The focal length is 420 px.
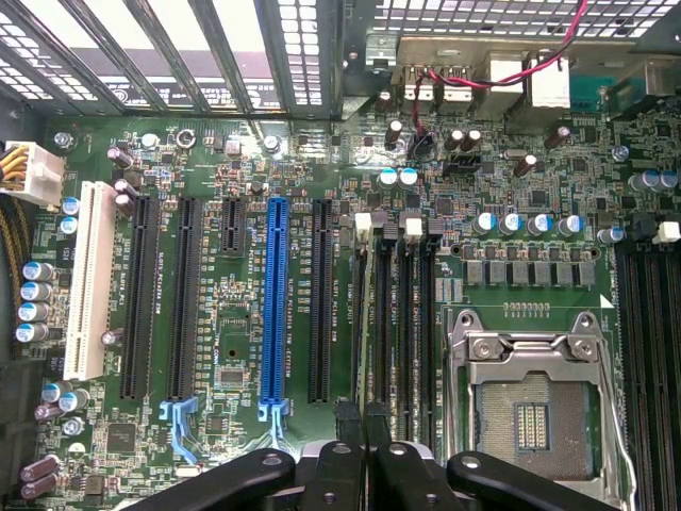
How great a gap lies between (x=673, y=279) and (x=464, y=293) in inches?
3.89

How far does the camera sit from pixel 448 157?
199mm

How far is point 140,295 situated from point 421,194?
0.453 feet

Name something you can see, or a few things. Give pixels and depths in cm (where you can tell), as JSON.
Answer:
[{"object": "ram", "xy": [365, 320]}, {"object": "motherboard", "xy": [246, 427], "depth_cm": 18.5}, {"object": "empty CPU socket", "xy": [532, 409], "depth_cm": 18.5}]

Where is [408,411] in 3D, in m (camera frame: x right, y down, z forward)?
(0.030, 0.067, 0.186)

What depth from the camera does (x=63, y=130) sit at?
20.1 cm

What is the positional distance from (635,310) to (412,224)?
0.115m

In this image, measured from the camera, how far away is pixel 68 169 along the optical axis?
0.652 ft

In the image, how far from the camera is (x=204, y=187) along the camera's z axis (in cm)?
19.9

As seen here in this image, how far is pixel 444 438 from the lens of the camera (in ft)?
0.604

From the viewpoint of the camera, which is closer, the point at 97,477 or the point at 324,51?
the point at 324,51

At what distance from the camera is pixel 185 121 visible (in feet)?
0.666

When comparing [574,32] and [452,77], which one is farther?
[452,77]

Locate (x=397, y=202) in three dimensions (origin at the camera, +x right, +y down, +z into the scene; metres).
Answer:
(0.027, -0.027, 0.199)

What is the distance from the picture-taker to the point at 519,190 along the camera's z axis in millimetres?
201

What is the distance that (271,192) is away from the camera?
0.199m

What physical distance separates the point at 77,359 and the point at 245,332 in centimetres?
7.0
